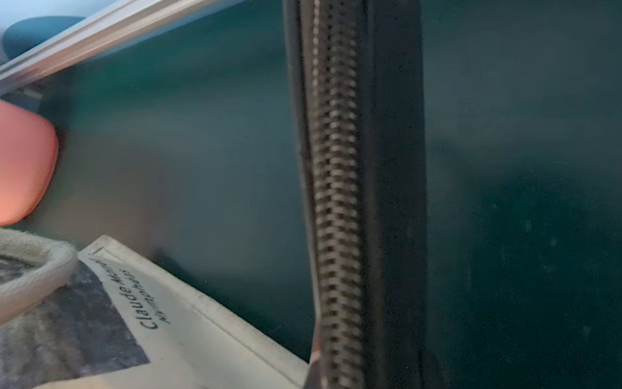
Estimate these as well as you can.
Query: camera to the point at [176, 228] longer than camera to the point at [137, 286]? Reply YES or NO.
Result: YES.
Query: Looking at this photo, is the point at [33, 362] farther from the camera than the point at [163, 336]? Reply YES or NO.
Result: NO.
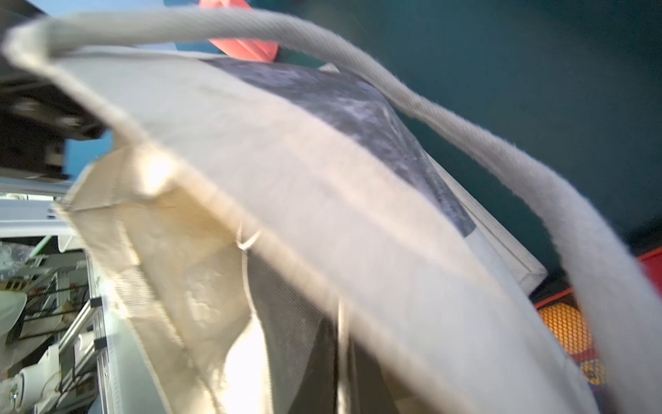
Query: Looking at this photo, is the point at [192, 292] farther from the camera than the point at [338, 313]? Reply YES or NO.
Result: YES.
